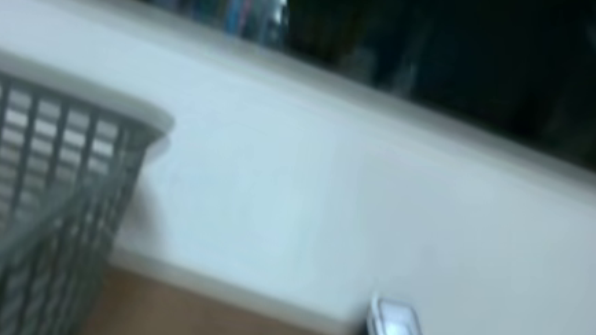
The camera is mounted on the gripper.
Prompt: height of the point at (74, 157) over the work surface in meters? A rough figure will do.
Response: 0.21 meters.

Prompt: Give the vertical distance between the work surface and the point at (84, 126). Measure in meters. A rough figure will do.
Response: 0.25 meters.

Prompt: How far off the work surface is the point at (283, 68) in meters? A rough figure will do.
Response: 0.38 meters.

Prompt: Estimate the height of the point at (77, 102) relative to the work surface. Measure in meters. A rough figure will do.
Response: 0.27 meters.

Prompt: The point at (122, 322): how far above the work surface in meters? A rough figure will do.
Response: 0.00 meters.

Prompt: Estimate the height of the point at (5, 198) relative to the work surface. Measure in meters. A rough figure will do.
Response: 0.12 meters.

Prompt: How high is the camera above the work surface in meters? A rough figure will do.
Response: 0.41 meters.

